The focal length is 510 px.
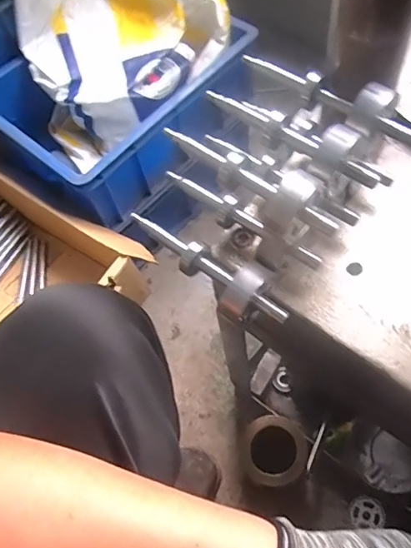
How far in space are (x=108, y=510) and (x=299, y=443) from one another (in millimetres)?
403

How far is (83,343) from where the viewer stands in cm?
36.1

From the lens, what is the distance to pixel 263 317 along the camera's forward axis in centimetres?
80.8

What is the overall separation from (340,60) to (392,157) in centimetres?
11.4

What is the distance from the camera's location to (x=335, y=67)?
41.1 centimetres

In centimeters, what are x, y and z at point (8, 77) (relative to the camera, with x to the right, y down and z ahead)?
(-31.9, -32.0, 84.7)

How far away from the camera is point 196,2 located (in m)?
0.81

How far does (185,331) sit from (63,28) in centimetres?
54.7

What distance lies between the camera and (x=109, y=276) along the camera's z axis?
69.3cm

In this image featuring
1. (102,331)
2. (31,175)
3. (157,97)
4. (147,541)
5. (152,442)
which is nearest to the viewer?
(147,541)

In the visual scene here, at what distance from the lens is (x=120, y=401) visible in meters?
0.37

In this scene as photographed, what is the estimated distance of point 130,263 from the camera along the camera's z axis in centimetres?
71.4

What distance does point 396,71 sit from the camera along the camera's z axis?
40.5 centimetres

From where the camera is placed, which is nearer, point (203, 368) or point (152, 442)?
point (152, 442)

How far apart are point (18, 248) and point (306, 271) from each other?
59.5 centimetres

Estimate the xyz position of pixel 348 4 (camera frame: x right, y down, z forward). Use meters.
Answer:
(0.104, -0.197, 0.363)

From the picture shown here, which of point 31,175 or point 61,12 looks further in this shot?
point 31,175

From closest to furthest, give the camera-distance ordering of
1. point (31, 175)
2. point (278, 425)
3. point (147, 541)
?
point (147, 541), point (278, 425), point (31, 175)

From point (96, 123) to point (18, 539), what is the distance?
681 millimetres

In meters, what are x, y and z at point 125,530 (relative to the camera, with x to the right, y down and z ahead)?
(-0.046, 0.148, 0.297)

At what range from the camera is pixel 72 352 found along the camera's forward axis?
14.39 inches

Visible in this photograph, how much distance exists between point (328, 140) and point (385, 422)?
20.32 inches

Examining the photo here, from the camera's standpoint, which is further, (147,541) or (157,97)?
(157,97)
